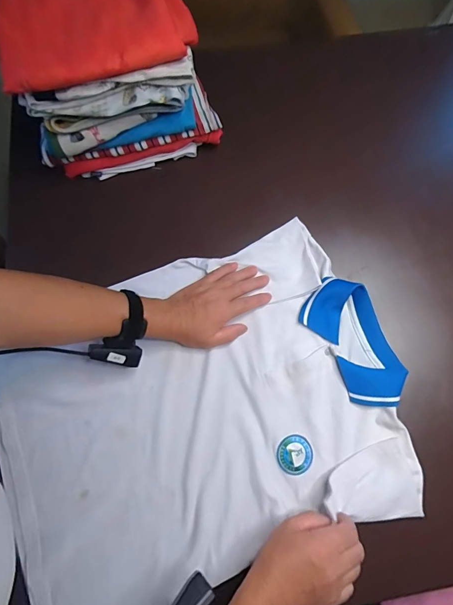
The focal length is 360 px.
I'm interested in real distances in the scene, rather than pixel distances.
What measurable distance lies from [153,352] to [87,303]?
0.510 feet

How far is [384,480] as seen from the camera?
510 mm

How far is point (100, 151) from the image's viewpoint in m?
0.602

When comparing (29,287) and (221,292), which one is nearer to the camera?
(29,287)

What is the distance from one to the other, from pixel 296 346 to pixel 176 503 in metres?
0.281

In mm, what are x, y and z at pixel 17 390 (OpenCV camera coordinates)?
(-312, 131, 574)

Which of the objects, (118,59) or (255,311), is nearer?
(118,59)

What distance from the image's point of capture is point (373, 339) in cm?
55.6

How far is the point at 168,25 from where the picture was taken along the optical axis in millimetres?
443

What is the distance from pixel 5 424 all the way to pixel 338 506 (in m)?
0.496

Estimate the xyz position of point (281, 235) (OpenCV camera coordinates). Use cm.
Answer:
(9.5, -11.6, 60.1)

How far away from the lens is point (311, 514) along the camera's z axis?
0.480 m

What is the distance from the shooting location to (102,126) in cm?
55.3

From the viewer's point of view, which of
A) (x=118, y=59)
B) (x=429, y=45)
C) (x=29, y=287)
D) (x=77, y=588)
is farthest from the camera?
(x=429, y=45)

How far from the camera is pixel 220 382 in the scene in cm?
56.4

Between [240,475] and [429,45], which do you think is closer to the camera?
[240,475]

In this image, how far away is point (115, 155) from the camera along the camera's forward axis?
2.018ft

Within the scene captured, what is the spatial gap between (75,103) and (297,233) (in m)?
0.385

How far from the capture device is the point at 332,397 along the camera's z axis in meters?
0.544

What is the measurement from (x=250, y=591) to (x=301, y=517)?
0.105 m

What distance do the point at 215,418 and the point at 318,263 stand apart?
29.5 centimetres

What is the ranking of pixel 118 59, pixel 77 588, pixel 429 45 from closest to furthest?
pixel 118 59 → pixel 77 588 → pixel 429 45

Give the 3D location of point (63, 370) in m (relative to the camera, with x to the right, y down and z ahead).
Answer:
(-0.246, 0.102, 0.575)
